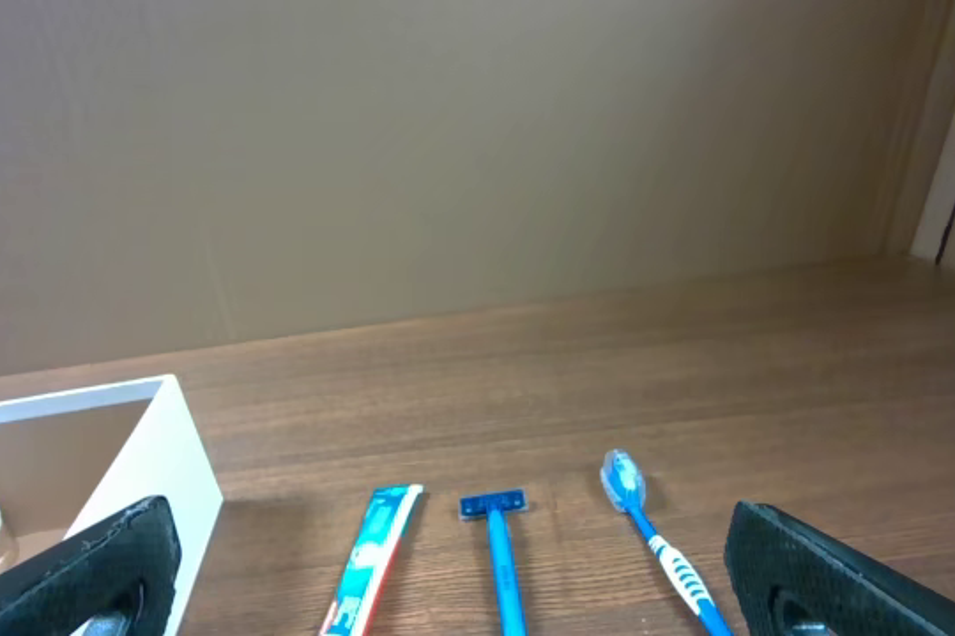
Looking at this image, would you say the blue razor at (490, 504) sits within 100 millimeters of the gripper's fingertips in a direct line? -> no
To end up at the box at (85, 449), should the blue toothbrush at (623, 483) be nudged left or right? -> left
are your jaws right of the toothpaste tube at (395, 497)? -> yes
